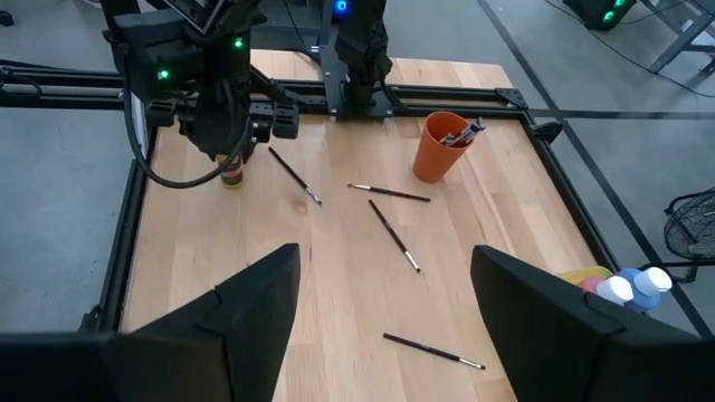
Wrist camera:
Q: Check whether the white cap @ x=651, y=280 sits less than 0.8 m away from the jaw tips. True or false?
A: True
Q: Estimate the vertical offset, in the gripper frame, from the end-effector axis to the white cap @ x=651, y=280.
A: Down 0.174 m
